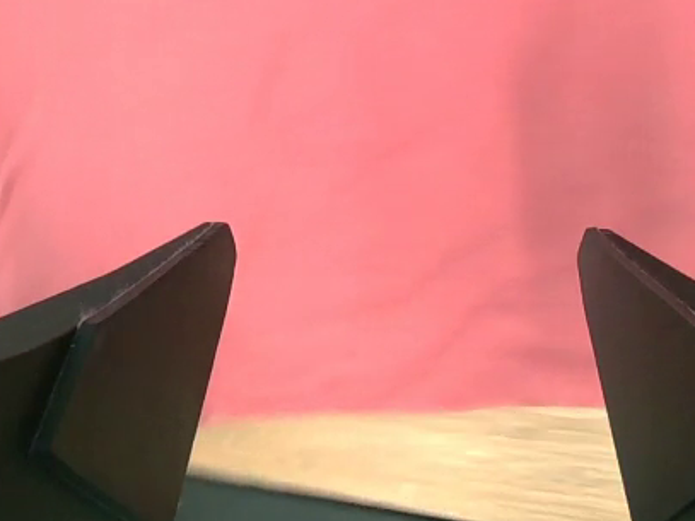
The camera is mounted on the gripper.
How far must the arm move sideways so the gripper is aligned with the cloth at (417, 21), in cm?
0.4cm right.
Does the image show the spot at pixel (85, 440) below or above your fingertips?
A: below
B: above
A
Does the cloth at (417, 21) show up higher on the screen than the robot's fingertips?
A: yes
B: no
A
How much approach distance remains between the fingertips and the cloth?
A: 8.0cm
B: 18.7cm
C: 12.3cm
B
